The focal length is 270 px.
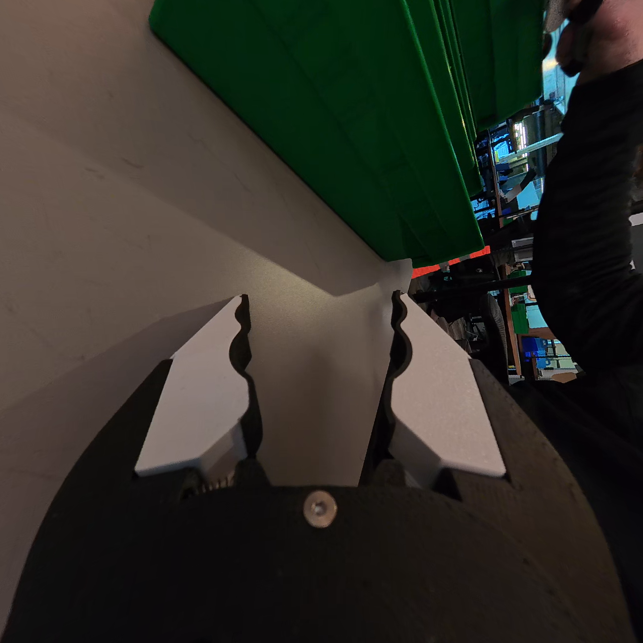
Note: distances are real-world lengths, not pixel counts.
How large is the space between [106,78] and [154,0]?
60 mm

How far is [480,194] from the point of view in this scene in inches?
176.67

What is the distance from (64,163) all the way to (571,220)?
23.45 inches

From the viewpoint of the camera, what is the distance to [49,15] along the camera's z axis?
0.099 metres

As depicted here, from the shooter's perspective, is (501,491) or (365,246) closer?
(501,491)

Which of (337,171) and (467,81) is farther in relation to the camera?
(467,81)

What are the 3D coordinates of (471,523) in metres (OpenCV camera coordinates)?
(0.026, 0.035, 0.047)

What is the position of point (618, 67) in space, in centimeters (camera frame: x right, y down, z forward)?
(36.2, -31.0, 32.9)

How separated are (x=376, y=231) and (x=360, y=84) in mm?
132

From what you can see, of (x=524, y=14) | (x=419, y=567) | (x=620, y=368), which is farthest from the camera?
(x=620, y=368)

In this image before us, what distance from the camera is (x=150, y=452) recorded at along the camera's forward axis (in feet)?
0.204

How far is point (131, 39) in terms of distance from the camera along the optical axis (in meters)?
0.122

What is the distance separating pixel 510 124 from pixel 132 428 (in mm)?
7102

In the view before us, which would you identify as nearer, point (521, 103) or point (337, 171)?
point (337, 171)

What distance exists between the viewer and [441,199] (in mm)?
207

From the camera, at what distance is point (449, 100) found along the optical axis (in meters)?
0.239

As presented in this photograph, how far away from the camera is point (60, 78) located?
0.327 feet

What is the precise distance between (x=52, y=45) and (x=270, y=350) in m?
0.152

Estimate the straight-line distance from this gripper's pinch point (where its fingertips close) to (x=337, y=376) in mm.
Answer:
91

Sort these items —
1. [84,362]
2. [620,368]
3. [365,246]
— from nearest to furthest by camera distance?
[84,362] < [365,246] < [620,368]

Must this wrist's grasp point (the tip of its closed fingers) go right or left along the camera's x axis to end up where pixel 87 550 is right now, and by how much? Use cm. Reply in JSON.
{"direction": "left", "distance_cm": 4.1}

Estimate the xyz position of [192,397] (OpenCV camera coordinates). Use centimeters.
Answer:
(-3.6, 2.1, 7.5)

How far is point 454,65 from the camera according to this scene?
30.6 centimetres

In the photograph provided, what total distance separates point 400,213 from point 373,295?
90mm

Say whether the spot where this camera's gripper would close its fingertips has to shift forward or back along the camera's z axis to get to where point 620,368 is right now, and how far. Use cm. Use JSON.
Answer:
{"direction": "forward", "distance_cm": 21.5}

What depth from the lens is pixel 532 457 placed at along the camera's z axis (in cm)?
6.1

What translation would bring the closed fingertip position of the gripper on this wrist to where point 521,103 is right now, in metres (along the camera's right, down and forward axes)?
(0.285, -0.295, 0.233)
